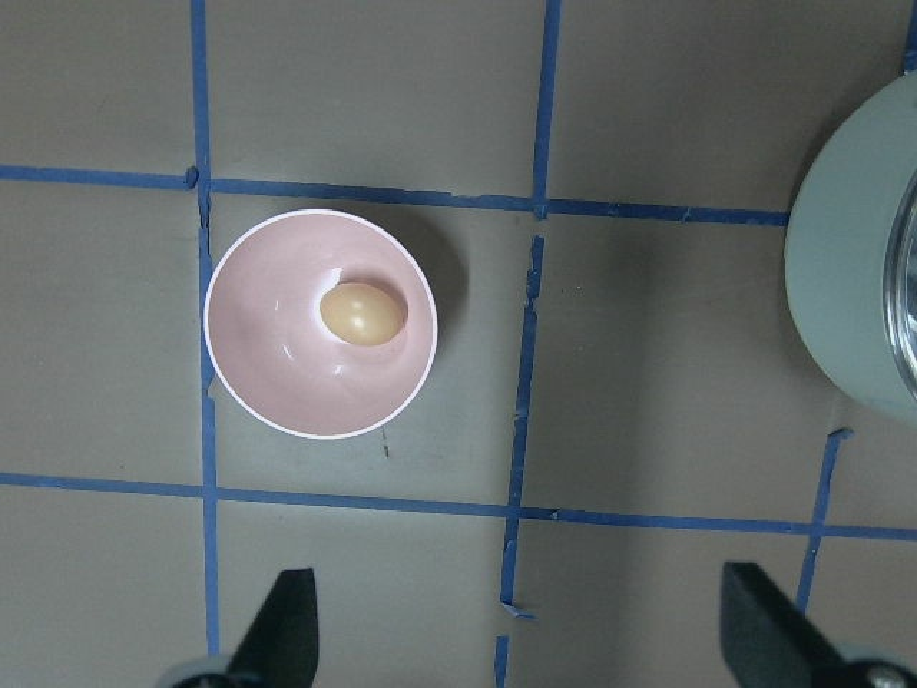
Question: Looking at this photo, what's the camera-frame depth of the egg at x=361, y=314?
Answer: About 17.8 in.

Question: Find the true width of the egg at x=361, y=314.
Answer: About 2.1 in.

